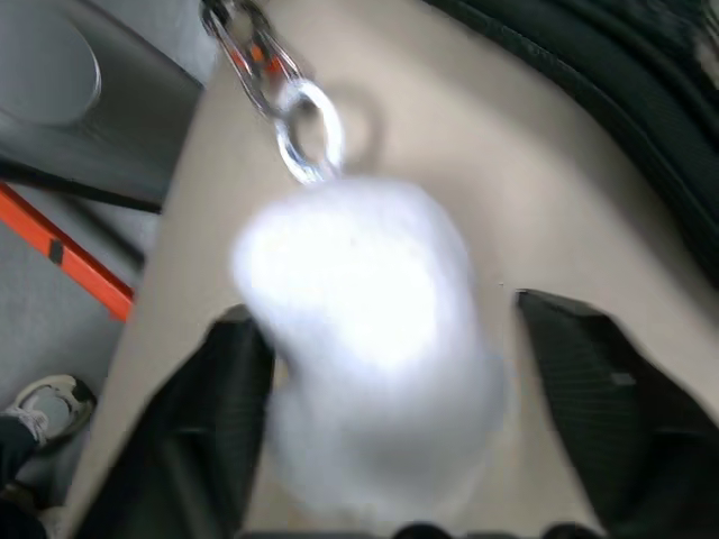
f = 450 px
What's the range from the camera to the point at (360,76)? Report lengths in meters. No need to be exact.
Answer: 0.10
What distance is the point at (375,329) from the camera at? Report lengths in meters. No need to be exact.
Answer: 0.08
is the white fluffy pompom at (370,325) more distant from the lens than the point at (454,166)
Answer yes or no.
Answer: No.
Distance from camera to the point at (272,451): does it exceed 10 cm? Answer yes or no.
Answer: No.
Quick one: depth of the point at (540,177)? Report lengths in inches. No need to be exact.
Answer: 4
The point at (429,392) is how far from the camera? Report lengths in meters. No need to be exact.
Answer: 0.08
